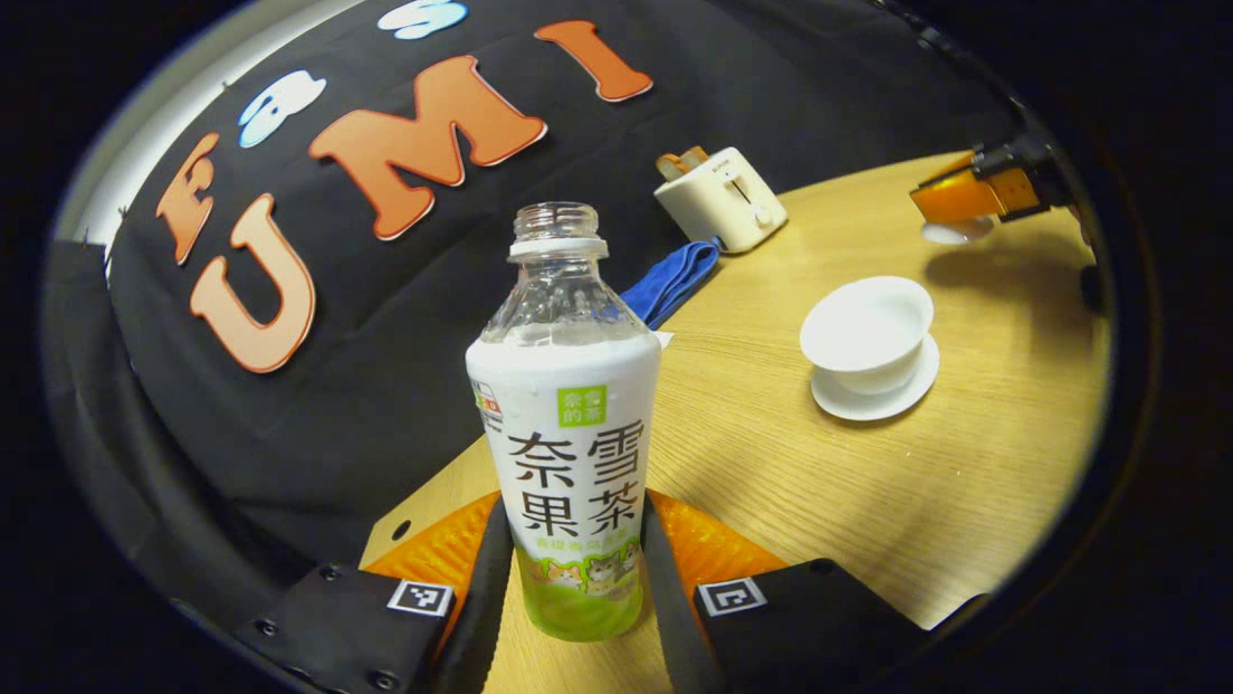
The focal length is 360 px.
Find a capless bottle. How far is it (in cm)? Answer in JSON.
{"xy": [569, 436], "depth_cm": 9.3}
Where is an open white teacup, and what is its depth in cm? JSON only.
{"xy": [866, 332], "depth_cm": 16.3}
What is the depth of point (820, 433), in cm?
19.1
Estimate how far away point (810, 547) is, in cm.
12.9
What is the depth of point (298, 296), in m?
0.533
